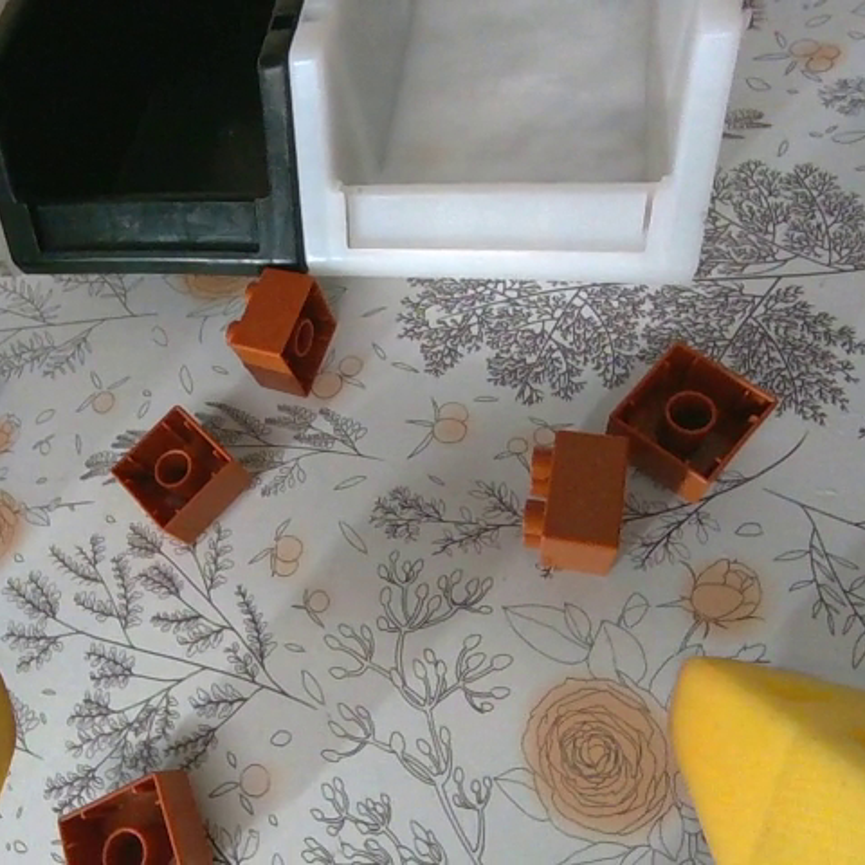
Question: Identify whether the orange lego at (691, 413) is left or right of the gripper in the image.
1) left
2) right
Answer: 2

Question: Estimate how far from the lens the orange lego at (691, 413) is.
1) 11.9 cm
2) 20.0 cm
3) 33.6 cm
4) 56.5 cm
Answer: 2

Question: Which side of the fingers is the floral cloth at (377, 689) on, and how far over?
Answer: Right 1.3 cm.

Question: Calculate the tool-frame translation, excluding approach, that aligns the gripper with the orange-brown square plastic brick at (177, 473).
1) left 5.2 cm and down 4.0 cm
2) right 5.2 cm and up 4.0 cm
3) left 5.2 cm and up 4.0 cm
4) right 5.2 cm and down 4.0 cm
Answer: 1

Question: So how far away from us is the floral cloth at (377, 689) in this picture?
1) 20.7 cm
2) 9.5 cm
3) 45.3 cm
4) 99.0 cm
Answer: 1

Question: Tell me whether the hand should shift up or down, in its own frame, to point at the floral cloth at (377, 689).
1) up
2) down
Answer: 2

